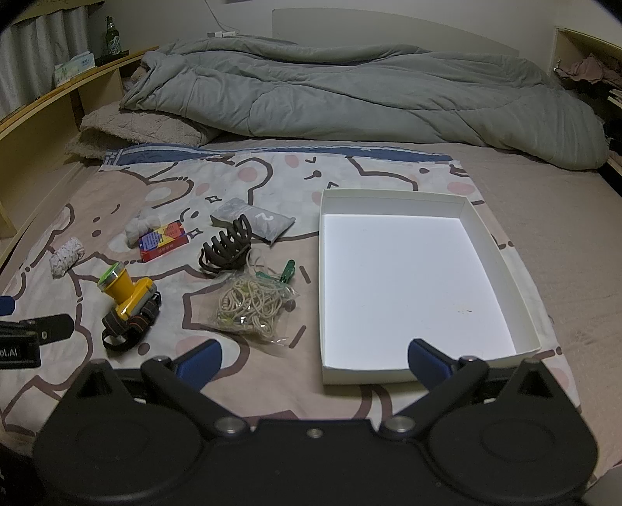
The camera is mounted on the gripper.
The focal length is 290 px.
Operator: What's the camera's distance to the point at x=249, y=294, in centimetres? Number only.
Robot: 35.2
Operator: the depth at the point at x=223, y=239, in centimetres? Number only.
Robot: 39.1
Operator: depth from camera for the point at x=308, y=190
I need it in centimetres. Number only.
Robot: 55.8
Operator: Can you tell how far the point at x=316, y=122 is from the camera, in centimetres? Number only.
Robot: 72.6
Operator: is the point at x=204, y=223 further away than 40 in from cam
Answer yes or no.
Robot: No.
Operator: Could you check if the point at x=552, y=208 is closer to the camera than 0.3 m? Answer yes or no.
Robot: No.
